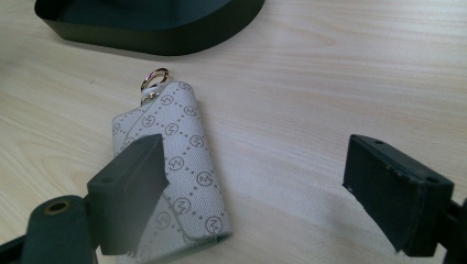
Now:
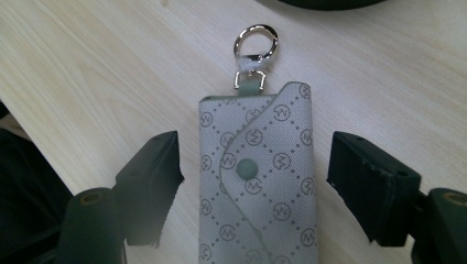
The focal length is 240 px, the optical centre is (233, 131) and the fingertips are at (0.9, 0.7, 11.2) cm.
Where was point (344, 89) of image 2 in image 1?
[222, 87]
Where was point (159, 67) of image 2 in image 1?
[86, 120]
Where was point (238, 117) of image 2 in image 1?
[138, 116]
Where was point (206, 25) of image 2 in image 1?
[122, 85]
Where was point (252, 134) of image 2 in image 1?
[147, 119]
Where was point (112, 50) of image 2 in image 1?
[49, 122]
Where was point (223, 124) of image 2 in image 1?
[127, 126]
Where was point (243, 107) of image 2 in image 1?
[142, 110]
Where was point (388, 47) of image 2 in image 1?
[242, 56]
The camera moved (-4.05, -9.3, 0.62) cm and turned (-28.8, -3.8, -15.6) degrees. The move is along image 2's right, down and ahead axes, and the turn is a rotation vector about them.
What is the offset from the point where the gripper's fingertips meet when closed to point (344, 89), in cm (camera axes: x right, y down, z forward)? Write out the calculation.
In image 1: (222, 87)
Lens distortion: small
With the camera's turn undone = (222, 87) rotated by (28.8, 3.8, 15.6) degrees = (273, -62)
Parallax in y = -62 - 89 = -151 px
Pixels from centre = -62 - 131 = -193 px
Depth = (focal length * move down - pixels from centre * move ahead) / parallax = (240 * (-9.3) - (-193) * 0.62) / (-151) = (-2232 - (-119.66)) / (-151) = -2112.34 / (-151) = 14.0 cm
Right of the camera = (x - centre x) * depth / focal length = (344 - 233) * 14.0 / 240 = 6.5 cm
Down from the camera = (y - centre y) * depth / focal length = (89 - 131) * 14.0 / 240 = -2.5 cm
Offset = (right, down, depth) - fingertips = (6.5, -2.5, 14.0) - (0.9, 0.7, 11.2) = (5.6, -3.2, 2.8) cm
Between the fingers? no
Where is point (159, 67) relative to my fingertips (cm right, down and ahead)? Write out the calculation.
In image 1: (86, 120)
Lens distortion: small
With the camera's turn undone = (86, 120) rotated by (28.8, 3.8, 15.6) degrees = (106, -59)
Parallax in y = -59 - 67 = -126 px
Pixels from centre = -59 - 131 = -190 px
Depth = (focal length * move down - pixels from centre * move ahead) / parallax = (240 * (-9.3) - (-190) * 0.62) / (-126) = (-2232 - (-117.8)) / (-126) = -2114.2 / (-126) = 16.8 cm
Right of the camera = (x - centre x) * depth / focal length = (159 - 233) * 16.8 / 240 = -5.2 cm
Down from the camera = (y - centre y) * depth / focal length = (67 - 131) * 16.8 / 240 = -4.5 cm
Offset = (right, down, depth) - fingertips = (-5.2, -4.5, 16.8) - (0.9, 0.7, 11.2) = (-6.1, -5.2, 5.6) cm
Between the fingers? no
